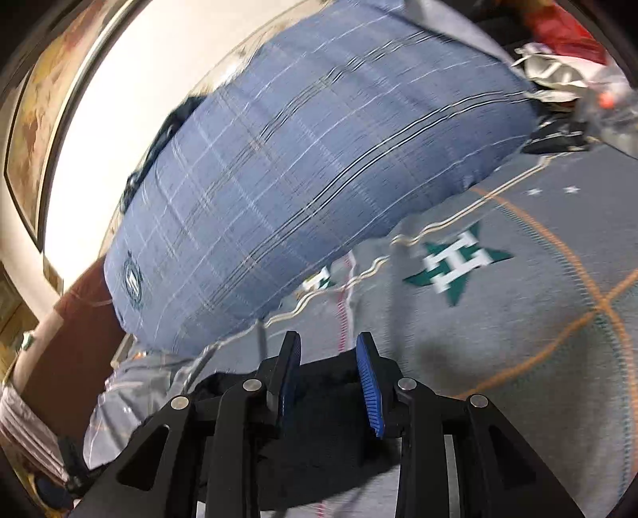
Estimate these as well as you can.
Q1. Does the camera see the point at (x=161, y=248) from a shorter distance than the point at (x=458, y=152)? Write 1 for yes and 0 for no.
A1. 0

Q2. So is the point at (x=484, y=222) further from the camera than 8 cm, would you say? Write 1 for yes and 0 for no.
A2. 1

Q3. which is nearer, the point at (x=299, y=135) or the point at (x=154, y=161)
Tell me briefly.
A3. Looks like the point at (x=299, y=135).

